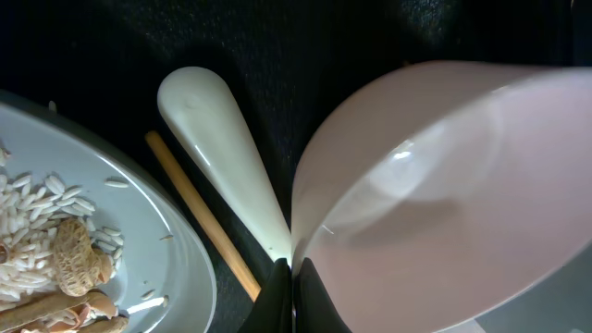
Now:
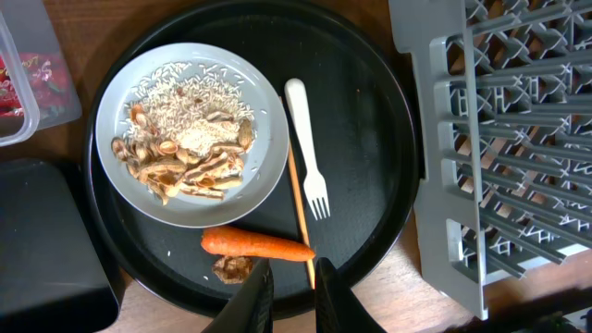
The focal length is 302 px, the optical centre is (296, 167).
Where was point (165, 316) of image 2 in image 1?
out of view
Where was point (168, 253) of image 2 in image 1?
out of view
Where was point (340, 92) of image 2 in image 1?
[350, 77]
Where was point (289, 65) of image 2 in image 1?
[149, 14]
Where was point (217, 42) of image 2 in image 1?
out of view
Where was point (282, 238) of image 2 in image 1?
out of view
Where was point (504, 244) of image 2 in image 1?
out of view
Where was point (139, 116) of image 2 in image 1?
out of view
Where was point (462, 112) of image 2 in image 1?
out of view
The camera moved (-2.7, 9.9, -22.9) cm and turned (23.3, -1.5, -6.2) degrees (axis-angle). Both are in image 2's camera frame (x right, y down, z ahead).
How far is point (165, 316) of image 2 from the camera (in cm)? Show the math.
Match in image 1: out of view, so can't triangulate
Depth by eye ≈ 35.8 cm
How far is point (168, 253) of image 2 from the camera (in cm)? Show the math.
Match in image 1: out of view, so can't triangulate
Depth by eye ≈ 34.0 cm
